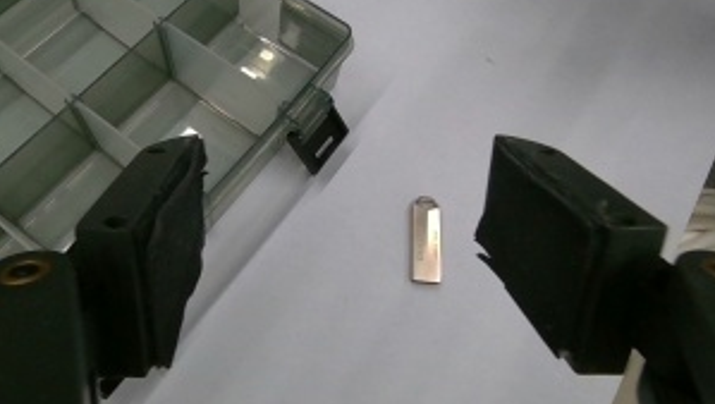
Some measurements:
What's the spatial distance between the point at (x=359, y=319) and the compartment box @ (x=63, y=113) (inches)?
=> 5.6 in
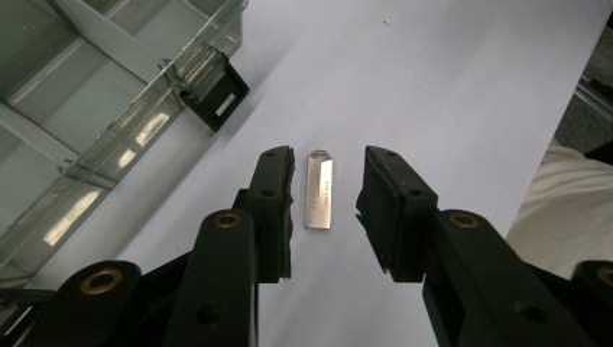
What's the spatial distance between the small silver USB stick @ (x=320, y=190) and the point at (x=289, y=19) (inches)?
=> 3.9 in
